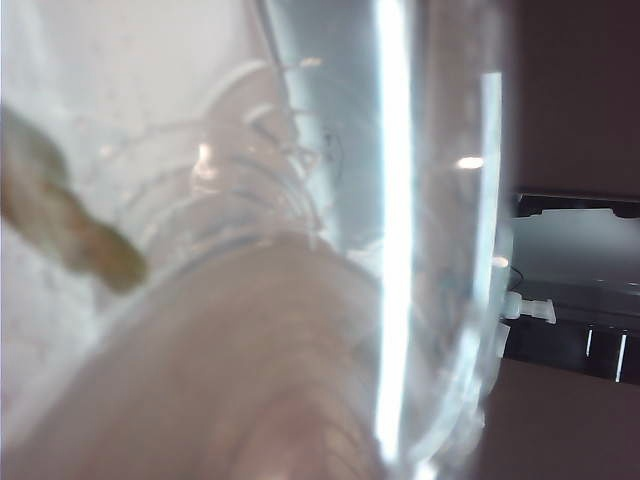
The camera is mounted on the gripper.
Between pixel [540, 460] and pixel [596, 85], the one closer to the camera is pixel [596, 85].
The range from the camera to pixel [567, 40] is 0.45 metres.
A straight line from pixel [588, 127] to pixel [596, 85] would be 0.04 metres long.
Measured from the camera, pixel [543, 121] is 0.48 metres away.
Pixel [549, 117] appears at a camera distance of 0.47 metres.
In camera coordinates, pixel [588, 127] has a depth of 0.46 metres.
